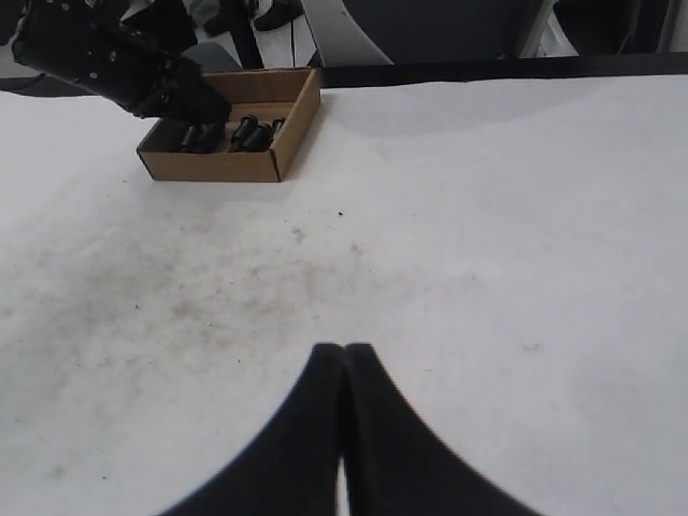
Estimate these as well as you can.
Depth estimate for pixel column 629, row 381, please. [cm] ~32.3 centimetres
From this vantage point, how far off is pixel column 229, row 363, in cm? ~38.3 centimetres
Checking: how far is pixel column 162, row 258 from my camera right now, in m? ~0.478 metres
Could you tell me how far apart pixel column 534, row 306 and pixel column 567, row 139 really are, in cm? ~20.4 centimetres
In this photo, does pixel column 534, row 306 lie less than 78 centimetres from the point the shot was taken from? Yes
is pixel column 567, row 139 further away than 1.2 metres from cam No
